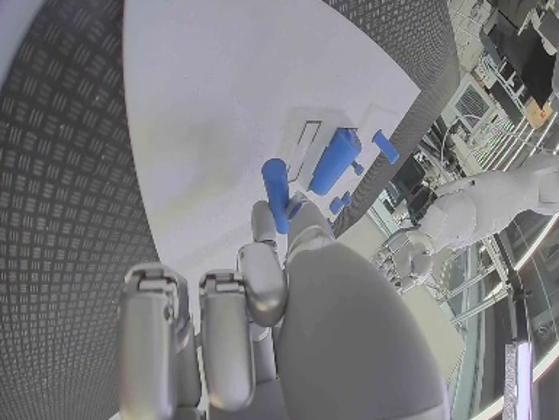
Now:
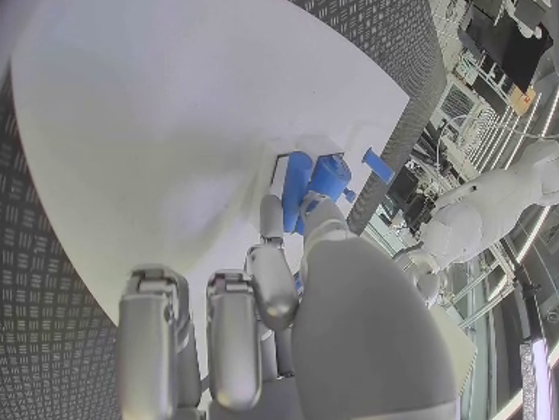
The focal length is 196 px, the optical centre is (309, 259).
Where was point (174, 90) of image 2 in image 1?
[241, 57]
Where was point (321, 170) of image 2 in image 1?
[338, 139]
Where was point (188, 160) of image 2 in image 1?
[240, 111]
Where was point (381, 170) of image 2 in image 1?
[389, 152]
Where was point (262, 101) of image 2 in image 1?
[299, 77]
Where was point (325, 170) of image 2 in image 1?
[341, 139]
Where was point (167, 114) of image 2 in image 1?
[233, 73]
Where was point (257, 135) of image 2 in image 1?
[292, 103]
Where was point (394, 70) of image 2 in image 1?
[407, 65]
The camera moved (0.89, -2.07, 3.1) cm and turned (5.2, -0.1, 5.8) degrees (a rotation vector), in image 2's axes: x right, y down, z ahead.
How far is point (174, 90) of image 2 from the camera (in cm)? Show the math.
In image 1: (241, 57)
Lens distortion: too large to triangulate
Estimated depth ≈ 5.4 cm
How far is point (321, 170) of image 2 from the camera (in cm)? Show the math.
In image 1: (338, 139)
Lens distortion: too large to triangulate
Estimated depth ≈ 13.3 cm
